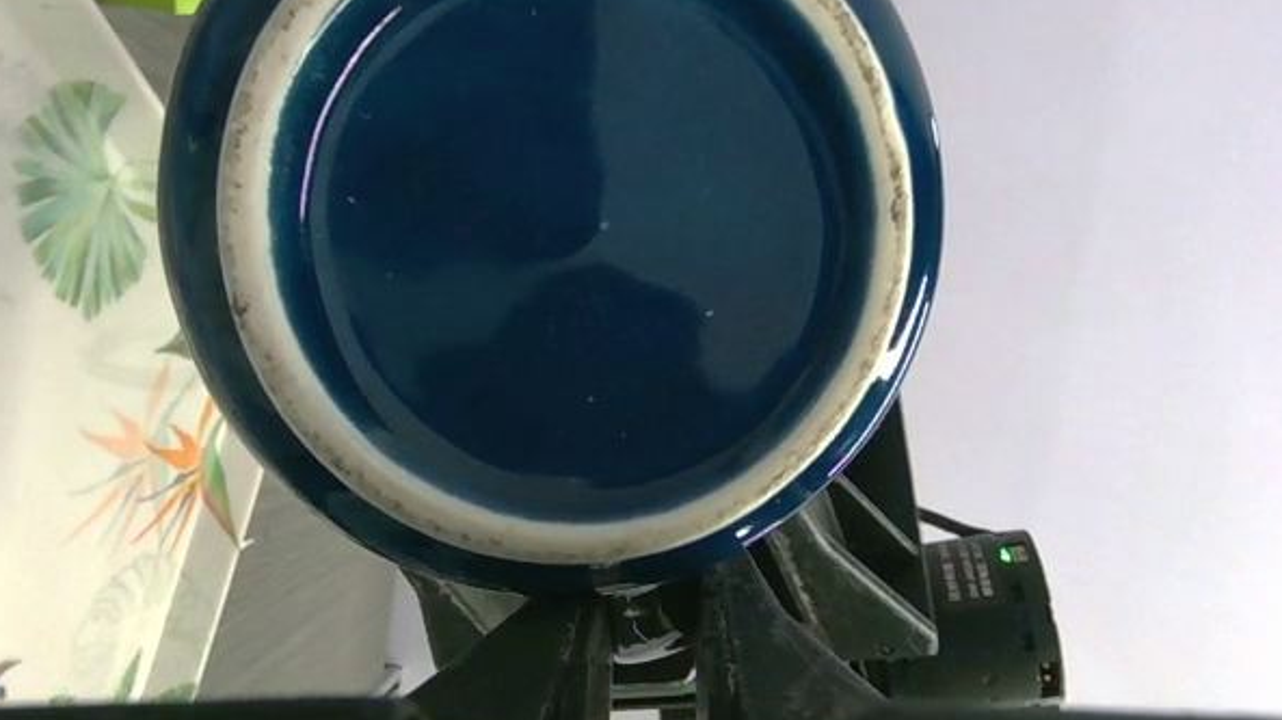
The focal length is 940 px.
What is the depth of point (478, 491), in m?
0.10
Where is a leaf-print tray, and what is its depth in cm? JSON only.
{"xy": [3, 474], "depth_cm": 26.0}
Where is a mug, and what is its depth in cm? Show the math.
Position in the image: (550, 161)
Endpoints: (165, 251), (939, 251)
Size in pixels = 939 - 165 = 774 px
Physical size ≈ 7.7 cm
Distance = focal length × physical size / size in pixels = 940 × 7.7 / 774 = 9.4 cm
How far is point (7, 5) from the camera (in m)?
0.23
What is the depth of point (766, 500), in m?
0.10
